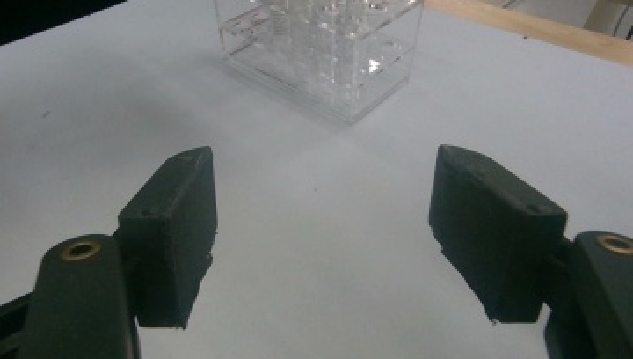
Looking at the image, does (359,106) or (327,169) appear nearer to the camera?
(327,169)

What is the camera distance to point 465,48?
369 millimetres

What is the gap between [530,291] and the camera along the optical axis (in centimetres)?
7.8

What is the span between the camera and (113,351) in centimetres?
4.8

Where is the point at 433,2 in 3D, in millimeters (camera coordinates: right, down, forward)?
(147, -224, 488)

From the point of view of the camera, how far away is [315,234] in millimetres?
225

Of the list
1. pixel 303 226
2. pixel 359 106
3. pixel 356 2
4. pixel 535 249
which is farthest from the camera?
pixel 359 106

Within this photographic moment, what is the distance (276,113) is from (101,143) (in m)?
0.135

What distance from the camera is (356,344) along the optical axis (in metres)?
0.184

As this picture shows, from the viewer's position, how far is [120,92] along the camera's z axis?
1.052 feet

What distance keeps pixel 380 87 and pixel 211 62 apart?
0.523 feet

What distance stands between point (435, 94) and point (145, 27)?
31.0cm

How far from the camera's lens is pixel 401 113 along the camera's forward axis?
11.91 inches

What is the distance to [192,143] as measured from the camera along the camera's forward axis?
278 mm

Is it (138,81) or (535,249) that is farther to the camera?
(138,81)

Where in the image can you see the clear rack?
[319,43]

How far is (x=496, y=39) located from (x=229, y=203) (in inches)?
12.19

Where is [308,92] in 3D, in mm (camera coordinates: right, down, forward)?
(-7, -71, 314)
